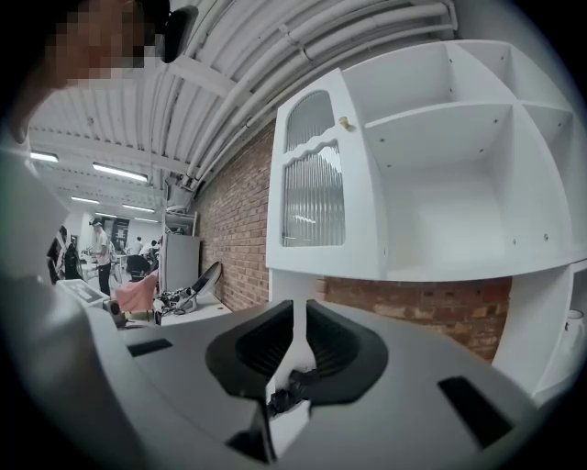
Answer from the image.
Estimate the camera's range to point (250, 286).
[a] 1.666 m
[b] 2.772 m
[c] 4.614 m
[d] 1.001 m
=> d
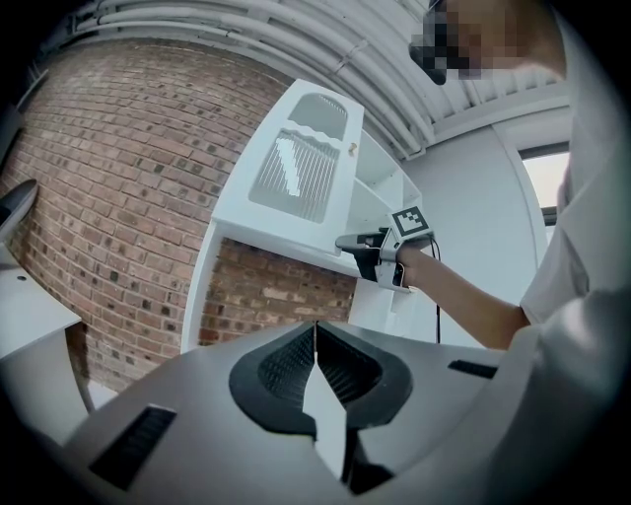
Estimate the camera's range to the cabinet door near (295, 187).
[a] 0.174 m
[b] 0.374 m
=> b
